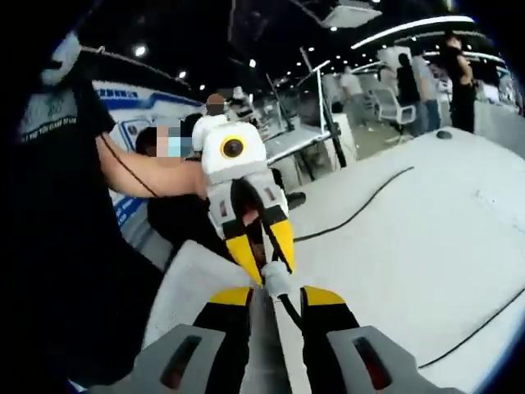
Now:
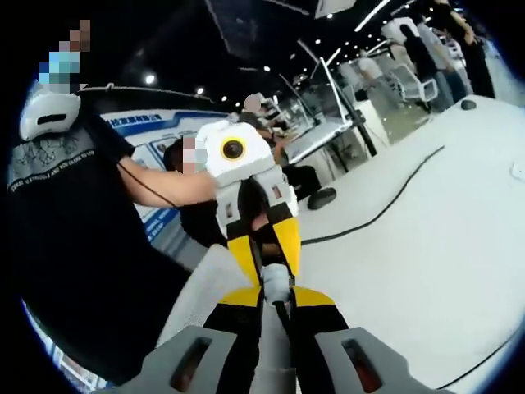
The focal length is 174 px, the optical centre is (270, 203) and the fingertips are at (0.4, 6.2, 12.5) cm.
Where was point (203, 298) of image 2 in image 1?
[181, 296]
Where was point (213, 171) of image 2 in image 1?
[209, 167]
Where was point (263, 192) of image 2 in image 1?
[256, 193]
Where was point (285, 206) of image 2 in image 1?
[279, 209]
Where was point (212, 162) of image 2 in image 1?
[209, 158]
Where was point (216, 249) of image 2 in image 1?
[190, 245]
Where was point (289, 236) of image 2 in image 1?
[285, 238]
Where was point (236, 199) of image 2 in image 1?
[229, 198]
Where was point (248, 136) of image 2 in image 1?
[249, 137]
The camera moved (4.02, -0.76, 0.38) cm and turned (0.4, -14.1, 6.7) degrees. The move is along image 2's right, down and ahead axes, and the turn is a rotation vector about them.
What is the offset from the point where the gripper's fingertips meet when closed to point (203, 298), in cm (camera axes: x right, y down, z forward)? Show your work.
In image 1: (181, 296)
Lens distortion: too large to triangulate
Depth ≈ 27.0 cm
Right of the camera ≈ -12.3 cm
Down from the camera ≈ 17.5 cm
Offset = (right, down, depth) − fingertips = (-12.3, 17.5, 27.0) − (0.4, 6.2, 12.5) = (-12.7, 11.3, 14.5) cm
Would closing now pinch that exact spot? no
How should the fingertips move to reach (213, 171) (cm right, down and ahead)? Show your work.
In image 1: (209, 167)
Lens distortion: small
With the camera's turn undone = (209, 167) rotated by (-0.4, 14.1, -6.7) degrees = (251, 175)
Disparity in x = 251 − 213 = 38 px
Pixels from centre = 251 − 270 = -19 px
Depth = (focal length × move right − pixels from centre × move ahead) ÷ disparity = (174 × 4.02 − (-19) × 0.38) ÷ 38 = (699.48 − (-7.22)) ÷ 38 = 706.7 ÷ 38 = 18.6 cm
Right of the camera ≈ -6.4 cm
Down from the camera ≈ -3.7 cm
Offset = (right, down, depth) − fingertips = (-6.4, -3.7, 18.6) − (0.4, 6.2, 12.5) = (-6.8, -9.9, 6.1) cm
Would closing now pinch that exact spot? no
